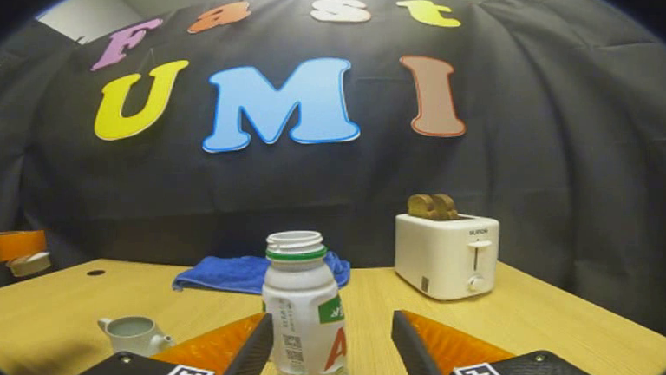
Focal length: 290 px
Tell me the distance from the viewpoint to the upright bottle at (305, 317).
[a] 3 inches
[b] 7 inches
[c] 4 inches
[b] 7 inches
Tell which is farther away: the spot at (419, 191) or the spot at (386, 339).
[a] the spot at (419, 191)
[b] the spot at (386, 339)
[a] the spot at (419, 191)
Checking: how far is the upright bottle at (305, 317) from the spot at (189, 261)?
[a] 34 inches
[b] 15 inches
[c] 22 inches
[c] 22 inches
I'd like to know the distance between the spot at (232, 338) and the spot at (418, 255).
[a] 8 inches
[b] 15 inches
[b] 15 inches
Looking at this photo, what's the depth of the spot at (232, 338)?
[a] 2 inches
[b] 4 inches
[b] 4 inches
